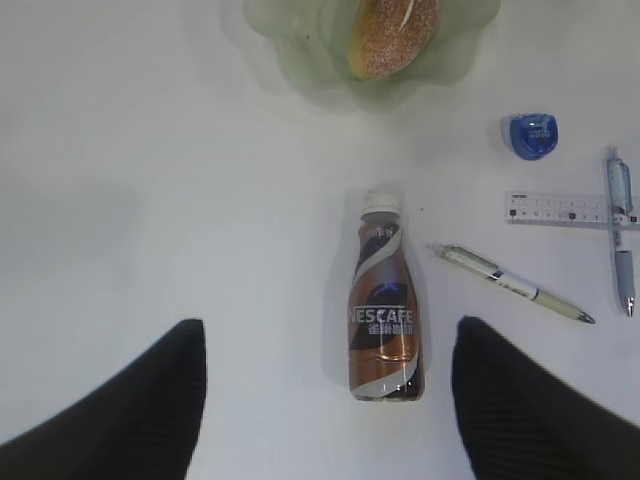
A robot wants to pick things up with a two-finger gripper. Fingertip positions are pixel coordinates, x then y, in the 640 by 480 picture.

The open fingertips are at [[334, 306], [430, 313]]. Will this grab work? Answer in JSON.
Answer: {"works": true}

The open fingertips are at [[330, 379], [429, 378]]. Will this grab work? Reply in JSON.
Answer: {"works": false, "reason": "off_balance"}

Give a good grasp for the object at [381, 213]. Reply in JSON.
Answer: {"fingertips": [[334, 291], [427, 291]]}

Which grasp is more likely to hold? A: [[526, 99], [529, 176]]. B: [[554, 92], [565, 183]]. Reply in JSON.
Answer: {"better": "A", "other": "slips"}

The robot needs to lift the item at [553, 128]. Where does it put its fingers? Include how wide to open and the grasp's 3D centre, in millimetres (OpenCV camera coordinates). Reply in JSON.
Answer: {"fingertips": [[500, 137], [564, 138]], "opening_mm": 57, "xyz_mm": [192, -78, 449]}

